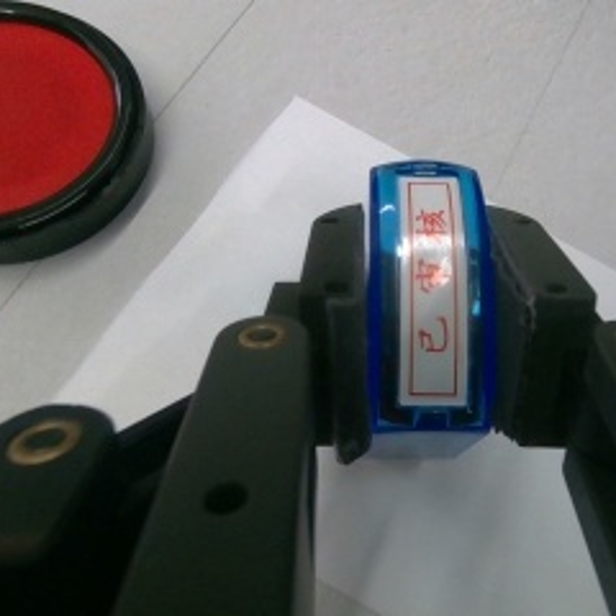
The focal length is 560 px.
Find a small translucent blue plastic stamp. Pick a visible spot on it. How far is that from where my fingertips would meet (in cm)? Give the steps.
Where the fingertips would meet: pixel (407, 284), depth ≈ 10.8 cm
Small translucent blue plastic stamp: pixel (429, 275), depth ≈ 10.0 cm
Ahead = object depth - fingertip depth = 10.0 - 10.8 = -0.8 cm
Right of the fingertips ≈ 0.4 cm
Down from the fingertips ≈ -0.1 cm
Straight-line distance = √(ahead² + right² + down²) = √((-0.8)² + 0.4² + (-0.1)²) = 0.9 cm
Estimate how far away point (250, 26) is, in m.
0.165
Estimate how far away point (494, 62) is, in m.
0.173
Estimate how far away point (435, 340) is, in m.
0.099
